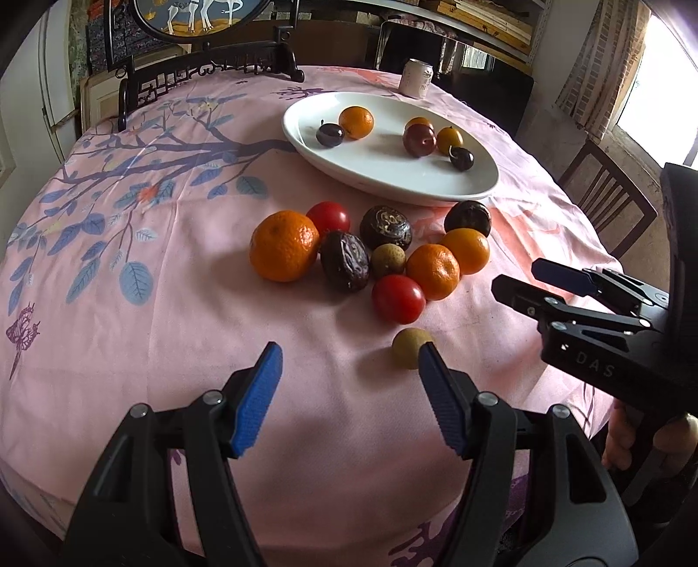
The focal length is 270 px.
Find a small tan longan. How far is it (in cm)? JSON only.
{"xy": [410, 347], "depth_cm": 13.7}
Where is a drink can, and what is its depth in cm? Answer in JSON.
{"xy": [416, 77], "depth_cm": 44.4}
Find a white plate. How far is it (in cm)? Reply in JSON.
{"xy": [436, 183], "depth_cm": 26.2}
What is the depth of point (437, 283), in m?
0.161
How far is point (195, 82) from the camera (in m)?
0.406
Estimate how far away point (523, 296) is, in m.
0.133
